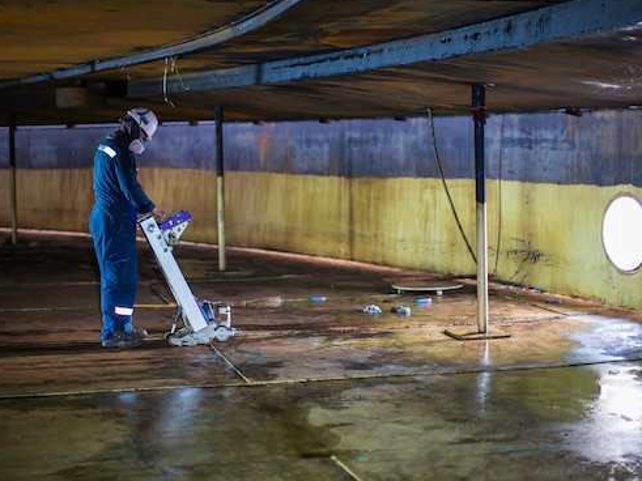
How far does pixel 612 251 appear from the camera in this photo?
1000 cm

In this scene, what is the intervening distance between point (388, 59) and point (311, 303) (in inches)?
144

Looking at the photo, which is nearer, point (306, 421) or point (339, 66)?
point (306, 421)

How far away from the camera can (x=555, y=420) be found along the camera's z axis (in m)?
5.97

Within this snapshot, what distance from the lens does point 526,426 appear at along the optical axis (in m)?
5.83

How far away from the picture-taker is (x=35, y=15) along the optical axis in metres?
6.06

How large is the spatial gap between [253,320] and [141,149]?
6.92ft

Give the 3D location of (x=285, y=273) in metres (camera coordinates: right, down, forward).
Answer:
(-0.45, 0.42, 12.94)

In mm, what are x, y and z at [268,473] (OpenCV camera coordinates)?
(-255, 1135, 4994)

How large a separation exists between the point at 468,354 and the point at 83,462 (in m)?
3.51

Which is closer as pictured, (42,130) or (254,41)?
(254,41)

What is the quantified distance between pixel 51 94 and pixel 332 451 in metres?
8.06

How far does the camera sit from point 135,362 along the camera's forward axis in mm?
7531

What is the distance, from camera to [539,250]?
11069 mm

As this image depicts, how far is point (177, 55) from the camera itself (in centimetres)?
817

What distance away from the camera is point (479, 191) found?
8.26 meters

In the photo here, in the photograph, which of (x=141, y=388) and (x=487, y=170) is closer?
(x=141, y=388)

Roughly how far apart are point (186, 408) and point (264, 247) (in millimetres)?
9665

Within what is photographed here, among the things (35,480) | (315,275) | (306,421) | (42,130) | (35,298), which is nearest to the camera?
(35,480)

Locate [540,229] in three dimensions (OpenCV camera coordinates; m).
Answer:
(2.36, -0.12, 11.05)

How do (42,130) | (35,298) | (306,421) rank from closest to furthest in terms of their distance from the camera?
(306,421) < (35,298) < (42,130)

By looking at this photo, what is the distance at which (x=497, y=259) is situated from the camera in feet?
38.7

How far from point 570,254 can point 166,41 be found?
5059 mm
